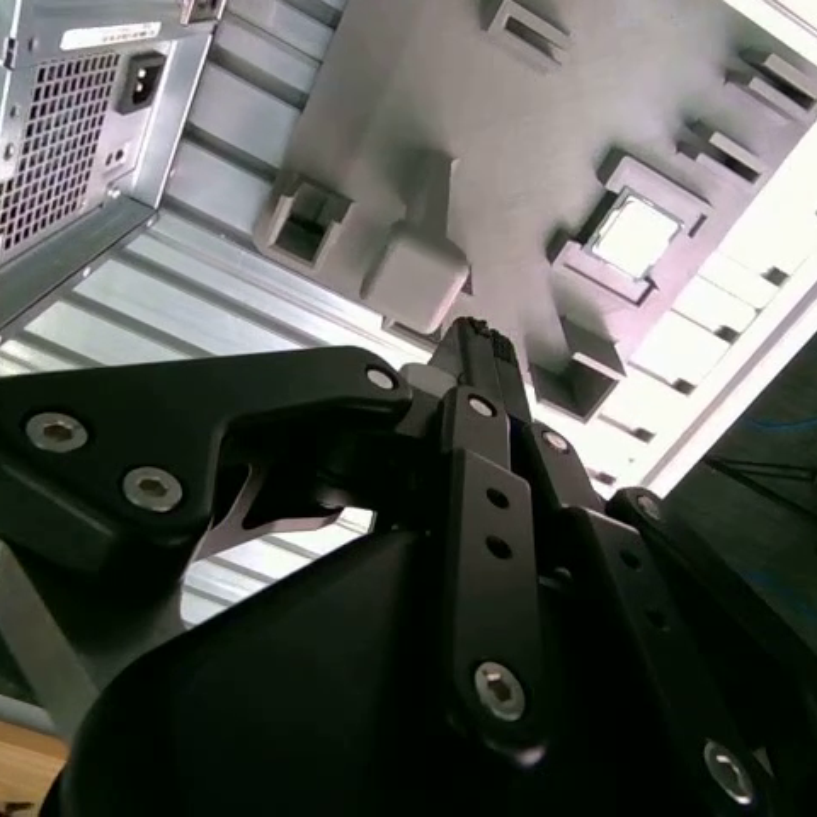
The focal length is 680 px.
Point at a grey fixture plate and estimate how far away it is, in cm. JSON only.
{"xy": [419, 77], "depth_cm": 31.5}
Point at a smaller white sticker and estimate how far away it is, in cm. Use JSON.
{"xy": [109, 34], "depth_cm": 20.7}
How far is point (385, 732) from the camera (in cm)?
6.3
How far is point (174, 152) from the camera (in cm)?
33.5
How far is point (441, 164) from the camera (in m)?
0.33
